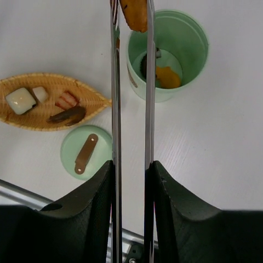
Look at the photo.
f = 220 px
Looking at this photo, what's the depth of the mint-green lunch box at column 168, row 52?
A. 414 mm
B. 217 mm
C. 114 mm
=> A.
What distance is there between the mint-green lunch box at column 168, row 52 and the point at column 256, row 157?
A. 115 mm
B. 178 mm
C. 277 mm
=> C.
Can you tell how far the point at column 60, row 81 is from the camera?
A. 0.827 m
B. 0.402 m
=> B.
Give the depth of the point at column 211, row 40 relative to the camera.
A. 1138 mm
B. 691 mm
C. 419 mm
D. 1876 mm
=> C.
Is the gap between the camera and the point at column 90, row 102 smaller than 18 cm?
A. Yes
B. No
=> B.
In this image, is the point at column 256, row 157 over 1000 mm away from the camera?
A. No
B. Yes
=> A.
